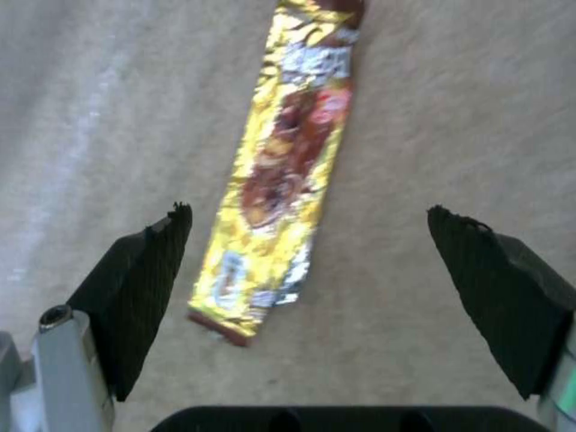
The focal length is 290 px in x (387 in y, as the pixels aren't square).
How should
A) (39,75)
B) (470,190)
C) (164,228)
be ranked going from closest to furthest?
(164,228), (470,190), (39,75)

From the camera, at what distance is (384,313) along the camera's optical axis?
21.1 centimetres

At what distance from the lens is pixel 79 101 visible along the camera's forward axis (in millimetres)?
323

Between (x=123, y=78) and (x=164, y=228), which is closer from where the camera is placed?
(x=164, y=228)

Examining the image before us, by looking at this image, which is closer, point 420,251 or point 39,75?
point 420,251

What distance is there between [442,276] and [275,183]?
0.422 feet

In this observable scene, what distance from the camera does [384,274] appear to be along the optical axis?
213mm

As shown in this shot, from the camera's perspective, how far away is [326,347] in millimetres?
221

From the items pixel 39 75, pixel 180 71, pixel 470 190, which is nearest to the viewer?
pixel 470 190

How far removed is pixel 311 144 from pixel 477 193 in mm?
118

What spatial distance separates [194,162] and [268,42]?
0.10 meters

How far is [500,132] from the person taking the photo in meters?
0.20

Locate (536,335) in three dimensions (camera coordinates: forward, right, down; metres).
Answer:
(0.076, 0.064, 0.023)

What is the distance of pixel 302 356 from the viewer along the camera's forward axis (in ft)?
0.74

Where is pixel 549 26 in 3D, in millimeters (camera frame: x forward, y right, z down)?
(194, 172, -95)

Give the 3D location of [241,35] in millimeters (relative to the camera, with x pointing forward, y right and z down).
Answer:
(269, -44, -125)

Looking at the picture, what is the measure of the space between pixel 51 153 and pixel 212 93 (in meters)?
0.21

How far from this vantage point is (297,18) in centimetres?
23.2

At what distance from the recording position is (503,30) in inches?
7.95

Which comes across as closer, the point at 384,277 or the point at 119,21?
the point at 384,277

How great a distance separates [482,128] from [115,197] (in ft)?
1.07

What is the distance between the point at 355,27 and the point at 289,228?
0.12 metres

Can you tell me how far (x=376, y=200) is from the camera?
21.8 centimetres
